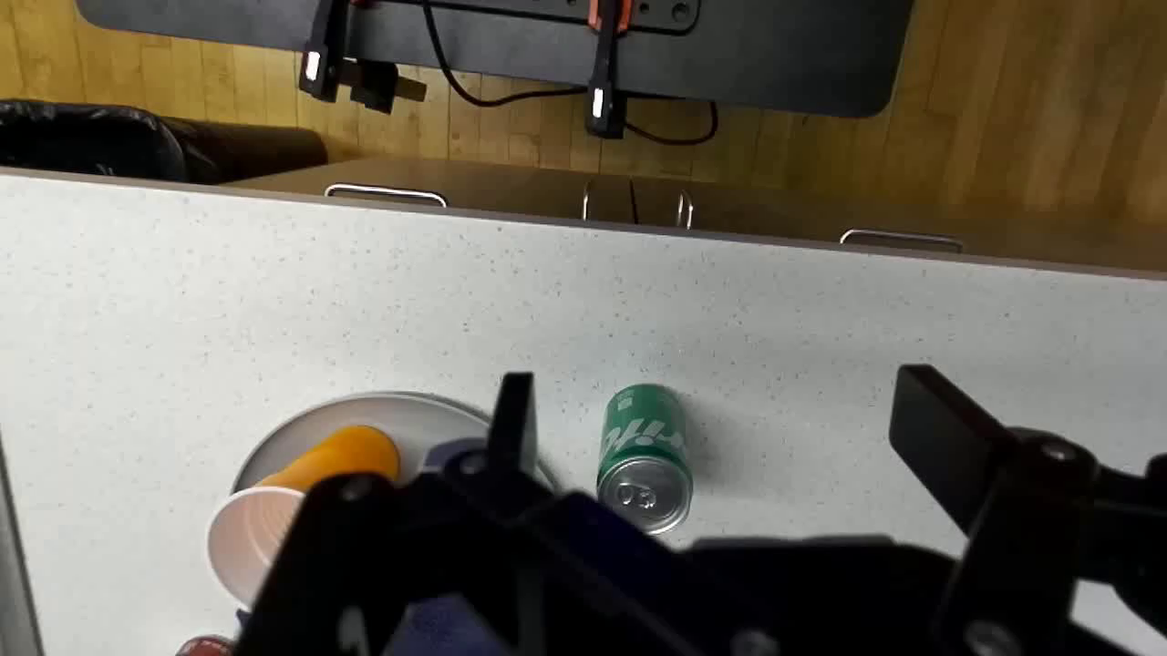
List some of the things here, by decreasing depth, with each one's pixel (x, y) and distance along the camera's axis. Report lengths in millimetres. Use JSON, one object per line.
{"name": "black trash bin", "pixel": [111, 140], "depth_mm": 793}
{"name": "gray plate", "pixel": [417, 423], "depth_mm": 483}
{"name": "orange cup", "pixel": [246, 532], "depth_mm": 394}
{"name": "green soda can", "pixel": [644, 475], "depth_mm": 377}

